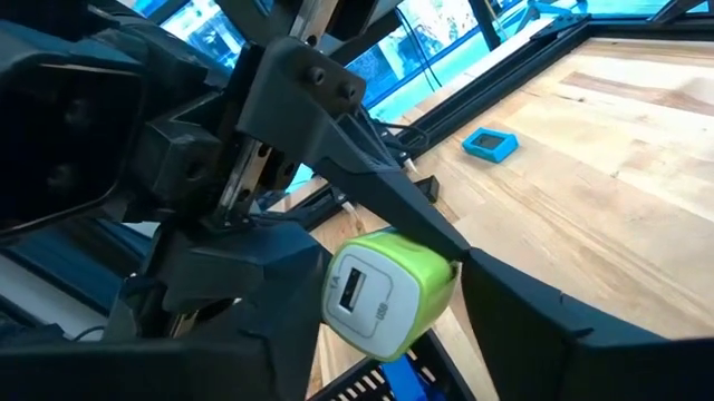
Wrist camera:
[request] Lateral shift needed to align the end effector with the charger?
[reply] 4mm left.
